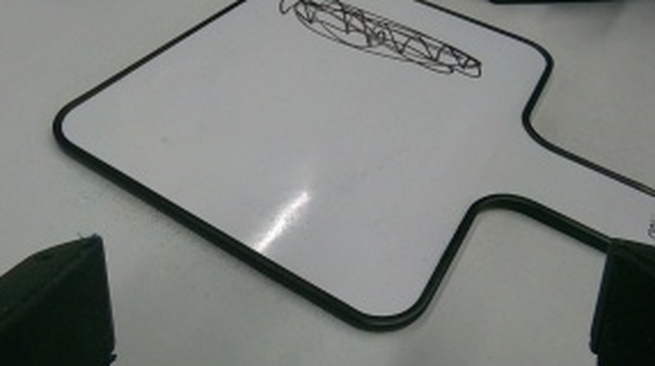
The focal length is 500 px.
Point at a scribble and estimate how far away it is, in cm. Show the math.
Position in the image: (356, 28)
Opposite edges: (281, 0), (479, 74)
Size in the image = √((479 - 281)² + (74 - 0)²) = 211 px
True size ≈ 11.6 cm
Distance = focal length × true size / size in the image = 500 × 11.6 / 211 = 27.5 cm
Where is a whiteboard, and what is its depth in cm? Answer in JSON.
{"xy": [319, 129], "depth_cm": 21.3}
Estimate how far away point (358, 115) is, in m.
0.22
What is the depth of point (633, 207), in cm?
20.0
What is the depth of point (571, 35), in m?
0.29
